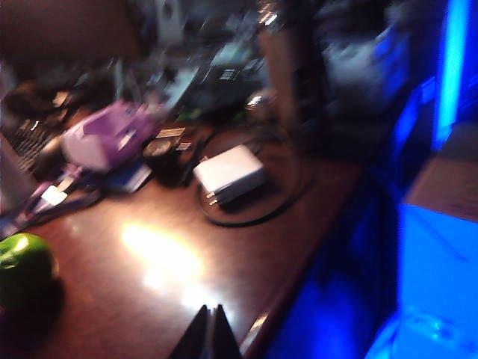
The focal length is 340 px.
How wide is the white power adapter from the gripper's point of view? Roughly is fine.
3 inches
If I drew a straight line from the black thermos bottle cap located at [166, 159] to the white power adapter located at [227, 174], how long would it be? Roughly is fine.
5 inches
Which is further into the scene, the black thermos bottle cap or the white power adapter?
the black thermos bottle cap
